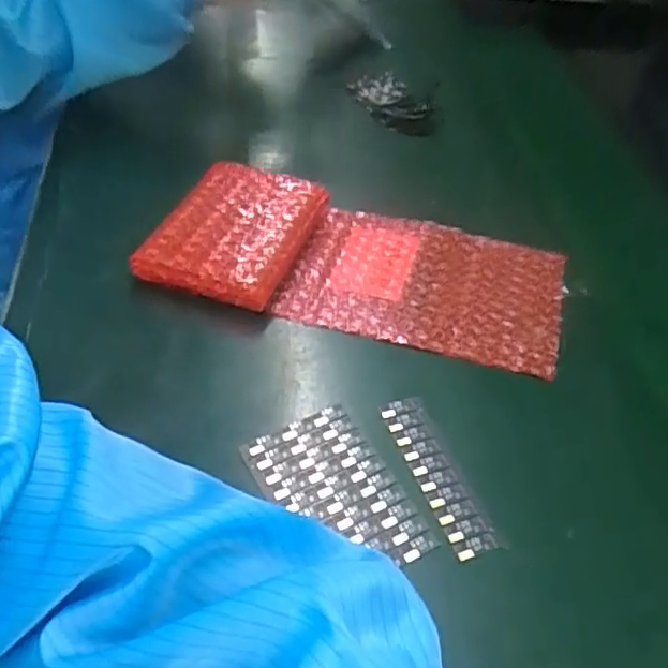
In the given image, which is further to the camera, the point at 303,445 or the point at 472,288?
the point at 472,288

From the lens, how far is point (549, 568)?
31.8cm

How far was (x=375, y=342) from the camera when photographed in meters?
0.420

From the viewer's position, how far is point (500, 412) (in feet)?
1.250

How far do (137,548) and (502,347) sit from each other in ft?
0.879

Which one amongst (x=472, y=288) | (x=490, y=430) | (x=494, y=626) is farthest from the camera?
(x=472, y=288)

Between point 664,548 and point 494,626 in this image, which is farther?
point 664,548

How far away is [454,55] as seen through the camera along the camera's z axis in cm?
85.1

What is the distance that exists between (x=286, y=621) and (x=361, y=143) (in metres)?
0.512

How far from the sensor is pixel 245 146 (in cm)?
67.0

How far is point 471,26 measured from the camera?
0.815 m

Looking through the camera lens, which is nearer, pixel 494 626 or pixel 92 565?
pixel 92 565

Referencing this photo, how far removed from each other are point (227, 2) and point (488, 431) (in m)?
0.623

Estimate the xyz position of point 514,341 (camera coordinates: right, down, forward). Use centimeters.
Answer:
(11.5, 0.5, 41.9)

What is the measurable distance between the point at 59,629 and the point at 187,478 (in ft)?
0.227

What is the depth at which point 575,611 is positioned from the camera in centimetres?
30.4

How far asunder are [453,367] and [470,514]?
0.327ft

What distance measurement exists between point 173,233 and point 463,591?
0.962 feet

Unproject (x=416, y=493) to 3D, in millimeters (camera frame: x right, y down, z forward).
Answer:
(43, 84, 344)

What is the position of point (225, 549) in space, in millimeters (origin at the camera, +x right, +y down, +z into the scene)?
(-39, 79, 242)

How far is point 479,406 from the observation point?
0.384 m

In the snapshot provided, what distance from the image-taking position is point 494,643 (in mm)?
291

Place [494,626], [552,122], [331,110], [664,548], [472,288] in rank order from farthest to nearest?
[552,122] → [331,110] → [472,288] → [664,548] → [494,626]
